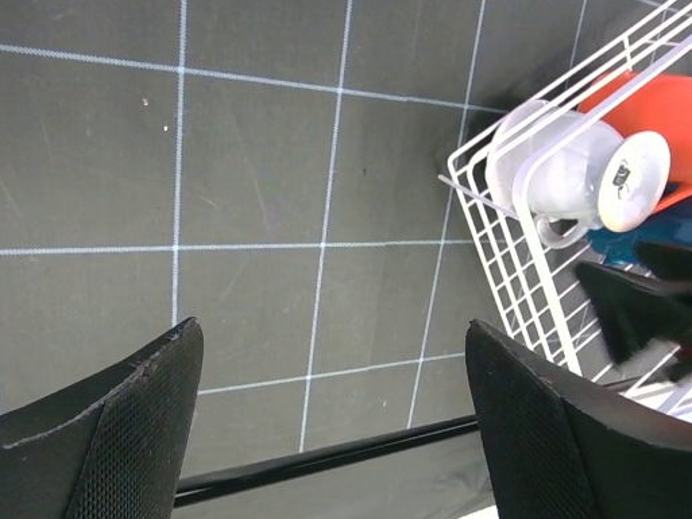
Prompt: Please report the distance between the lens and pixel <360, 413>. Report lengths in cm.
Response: About 45.4 centimeters from the camera.

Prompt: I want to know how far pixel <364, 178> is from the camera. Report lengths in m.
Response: The camera is 0.387 meters from pixel <364, 178>.

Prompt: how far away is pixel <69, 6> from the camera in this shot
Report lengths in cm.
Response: About 27.6 centimeters.

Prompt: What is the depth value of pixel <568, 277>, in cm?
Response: Approximately 52.4 centimeters.

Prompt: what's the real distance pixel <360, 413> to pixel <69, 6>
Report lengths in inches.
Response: Straight line: 14.0 inches.

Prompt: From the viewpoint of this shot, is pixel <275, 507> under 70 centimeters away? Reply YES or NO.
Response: YES

